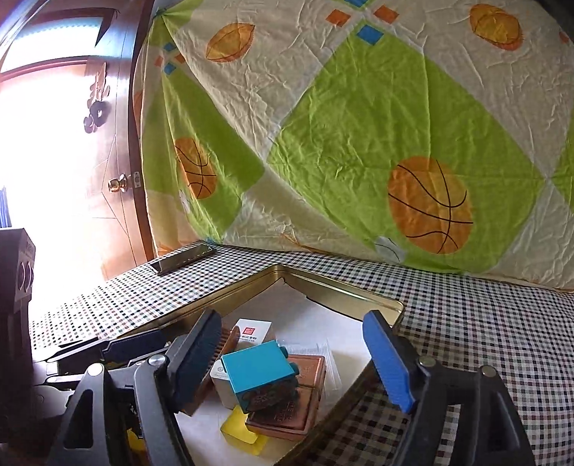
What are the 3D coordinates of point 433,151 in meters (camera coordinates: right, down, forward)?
(0.224, -0.130, 0.295)

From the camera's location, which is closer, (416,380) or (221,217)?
(416,380)

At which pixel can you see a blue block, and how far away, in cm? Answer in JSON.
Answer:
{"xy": [258, 373], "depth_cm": 11.7}

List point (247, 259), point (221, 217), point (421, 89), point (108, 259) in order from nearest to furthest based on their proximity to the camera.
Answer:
point (421, 89), point (247, 259), point (221, 217), point (108, 259)

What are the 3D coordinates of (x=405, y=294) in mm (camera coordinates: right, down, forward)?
(181, 92, 317)

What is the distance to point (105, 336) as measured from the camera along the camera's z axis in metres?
0.239

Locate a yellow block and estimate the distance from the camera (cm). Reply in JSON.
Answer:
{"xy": [243, 427], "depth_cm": 11.9}

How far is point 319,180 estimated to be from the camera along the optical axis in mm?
406

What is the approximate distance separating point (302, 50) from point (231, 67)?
161 mm

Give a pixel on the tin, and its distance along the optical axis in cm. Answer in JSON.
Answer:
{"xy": [326, 286], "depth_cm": 29.3}

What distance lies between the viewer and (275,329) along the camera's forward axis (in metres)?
0.263

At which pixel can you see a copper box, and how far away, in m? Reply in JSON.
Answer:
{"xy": [300, 407], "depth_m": 0.120}

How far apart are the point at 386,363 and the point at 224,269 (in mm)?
405

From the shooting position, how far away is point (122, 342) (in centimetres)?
13.4

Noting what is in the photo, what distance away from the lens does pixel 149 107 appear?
531mm

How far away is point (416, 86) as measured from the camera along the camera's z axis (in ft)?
0.900

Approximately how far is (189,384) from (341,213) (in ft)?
1.248

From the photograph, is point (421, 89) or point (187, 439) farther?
point (421, 89)

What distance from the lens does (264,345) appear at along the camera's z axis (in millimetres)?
139

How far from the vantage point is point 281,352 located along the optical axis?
0.133 m

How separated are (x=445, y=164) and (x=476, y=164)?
5.5cm
